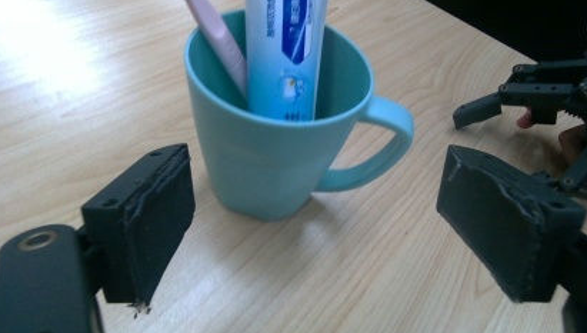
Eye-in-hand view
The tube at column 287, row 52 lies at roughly 13.9 cm from the camera.
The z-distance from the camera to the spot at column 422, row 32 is 39.8 cm.
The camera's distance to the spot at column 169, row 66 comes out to 27.5 cm.
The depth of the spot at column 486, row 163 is 8.6 cm.
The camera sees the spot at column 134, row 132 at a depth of 22.7 cm.
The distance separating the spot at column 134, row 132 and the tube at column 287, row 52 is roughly 14.6 cm.
